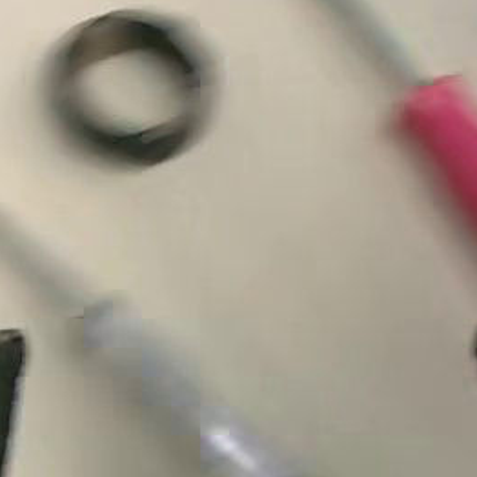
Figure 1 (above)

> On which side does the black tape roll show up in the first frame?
left
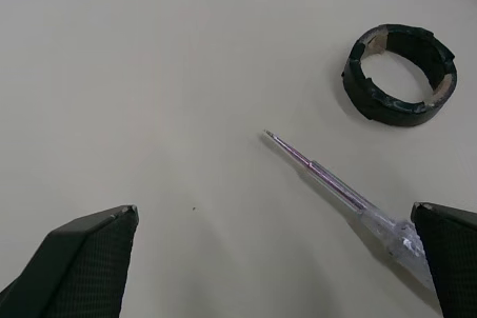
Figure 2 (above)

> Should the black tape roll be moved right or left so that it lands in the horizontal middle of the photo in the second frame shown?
left
